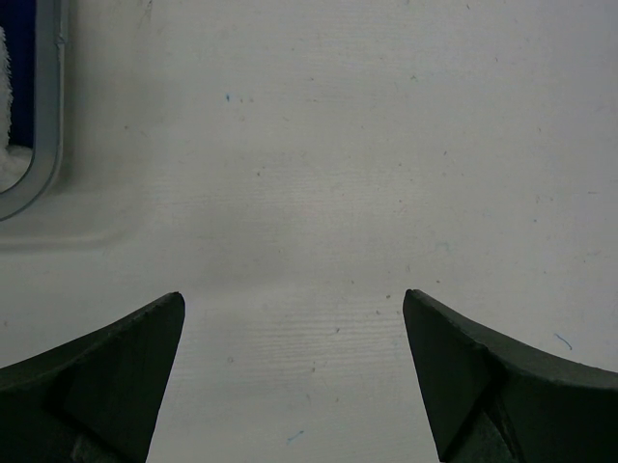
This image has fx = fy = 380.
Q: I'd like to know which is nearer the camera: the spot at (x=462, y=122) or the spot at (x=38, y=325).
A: spot at (x=38, y=325)
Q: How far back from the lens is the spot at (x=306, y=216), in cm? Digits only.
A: 29.9
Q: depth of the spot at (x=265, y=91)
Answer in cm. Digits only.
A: 29.5
